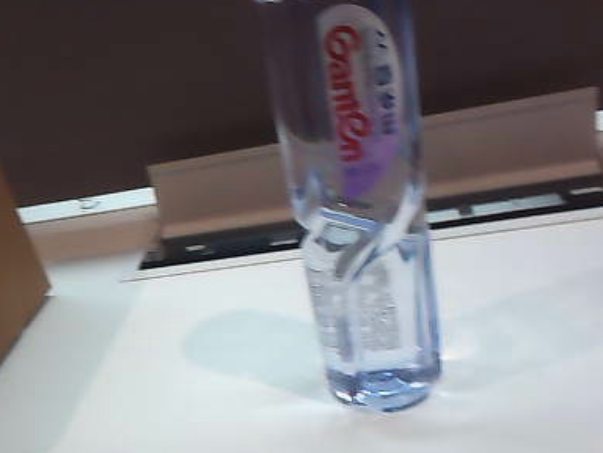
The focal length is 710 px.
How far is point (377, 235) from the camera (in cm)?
32.0
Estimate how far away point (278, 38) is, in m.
0.287
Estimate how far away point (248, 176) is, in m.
0.622
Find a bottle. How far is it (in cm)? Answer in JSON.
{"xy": [338, 22], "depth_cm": 27.1}
